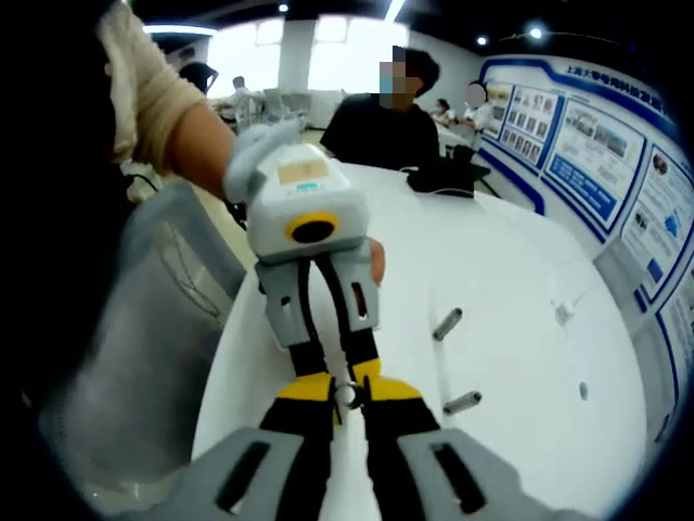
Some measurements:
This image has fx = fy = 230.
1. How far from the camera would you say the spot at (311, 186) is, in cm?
10.5 centimetres.
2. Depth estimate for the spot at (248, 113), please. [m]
Roughly 3.275 metres.
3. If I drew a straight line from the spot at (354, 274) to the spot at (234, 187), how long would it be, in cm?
I get 9.8 centimetres.
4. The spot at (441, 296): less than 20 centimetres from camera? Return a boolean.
false
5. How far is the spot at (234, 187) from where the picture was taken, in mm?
Estimated at 108 millimetres.
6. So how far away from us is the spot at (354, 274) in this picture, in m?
The depth is 0.162 metres.
